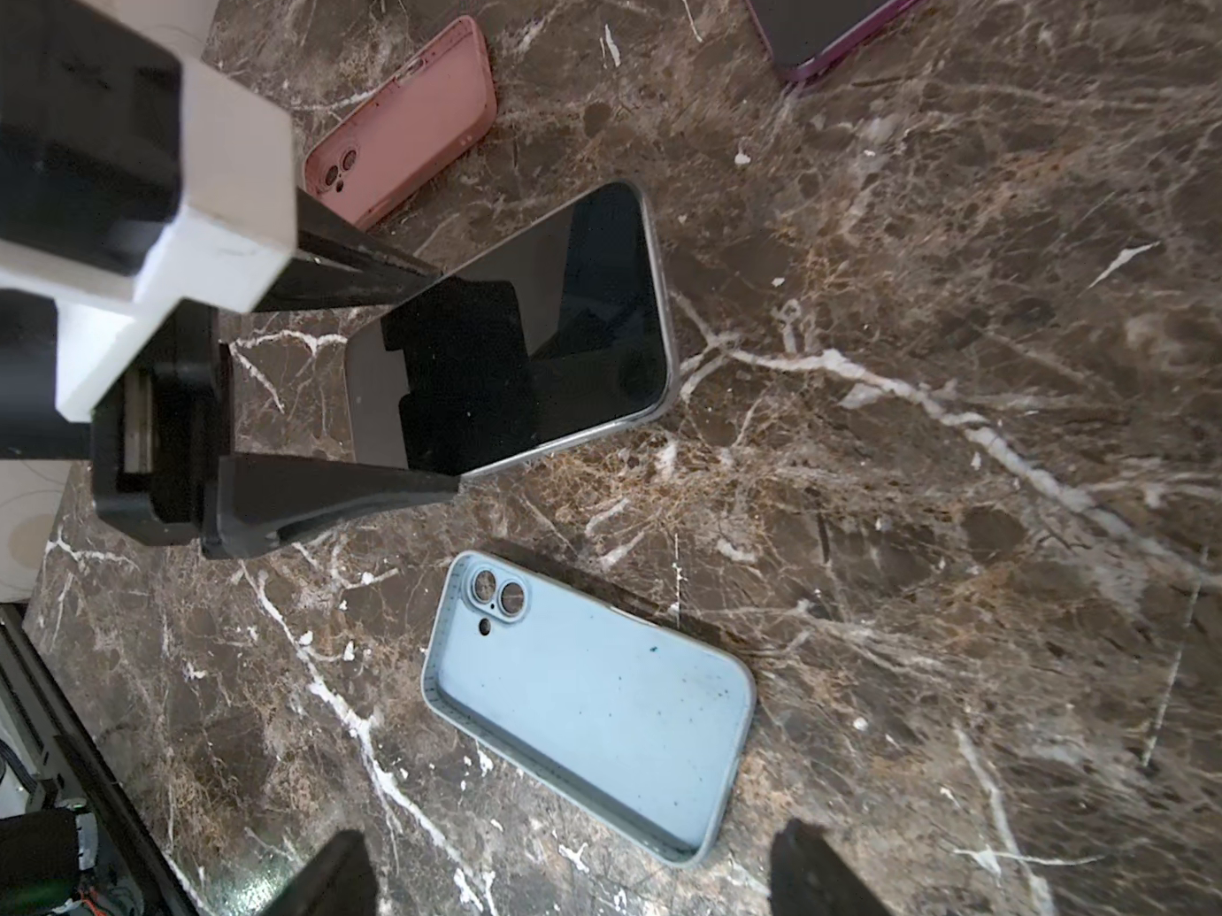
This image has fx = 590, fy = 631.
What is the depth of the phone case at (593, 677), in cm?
23.7
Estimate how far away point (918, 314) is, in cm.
20.5
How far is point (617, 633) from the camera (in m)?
0.245
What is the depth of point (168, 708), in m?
0.418
